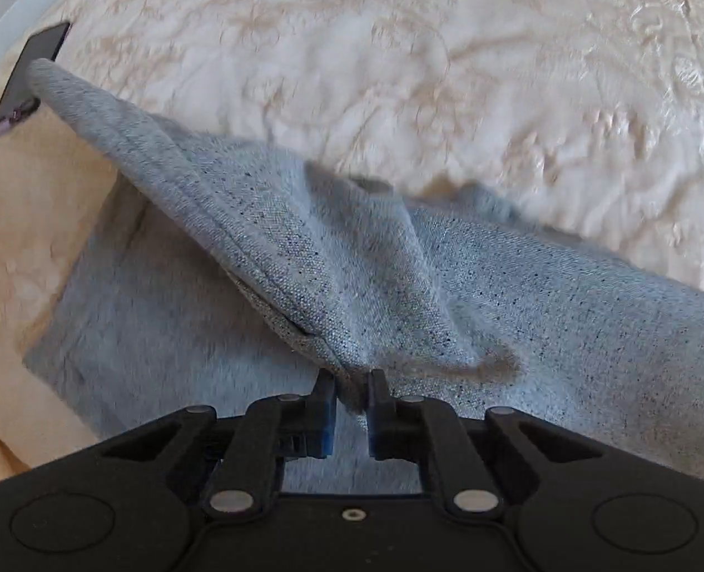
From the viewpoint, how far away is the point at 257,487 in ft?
0.21

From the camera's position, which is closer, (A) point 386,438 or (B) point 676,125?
(A) point 386,438

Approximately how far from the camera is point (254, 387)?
0.732 ft

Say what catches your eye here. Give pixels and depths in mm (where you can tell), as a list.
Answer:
- black phone (19, 85)
- cream embroidered bedspread (408, 59): 313 mm

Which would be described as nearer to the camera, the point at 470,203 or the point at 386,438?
the point at 386,438

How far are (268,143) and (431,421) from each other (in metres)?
0.26

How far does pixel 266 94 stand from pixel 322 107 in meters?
0.05

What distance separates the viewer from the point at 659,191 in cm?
27.8

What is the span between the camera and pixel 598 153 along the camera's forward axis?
28.7cm

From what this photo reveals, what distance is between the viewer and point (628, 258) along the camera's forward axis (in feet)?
0.87

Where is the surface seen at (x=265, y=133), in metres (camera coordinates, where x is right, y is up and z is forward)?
(-0.066, 0.116, 0.297)

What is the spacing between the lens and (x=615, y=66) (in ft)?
1.01

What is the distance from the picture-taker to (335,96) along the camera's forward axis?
304mm

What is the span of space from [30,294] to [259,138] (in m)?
0.24

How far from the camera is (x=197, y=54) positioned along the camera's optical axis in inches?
12.75

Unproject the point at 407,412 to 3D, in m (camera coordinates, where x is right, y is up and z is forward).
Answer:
(0.014, -0.033, 0.103)

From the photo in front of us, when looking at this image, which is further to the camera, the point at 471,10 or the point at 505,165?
the point at 471,10

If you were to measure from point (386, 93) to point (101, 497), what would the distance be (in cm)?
32.1
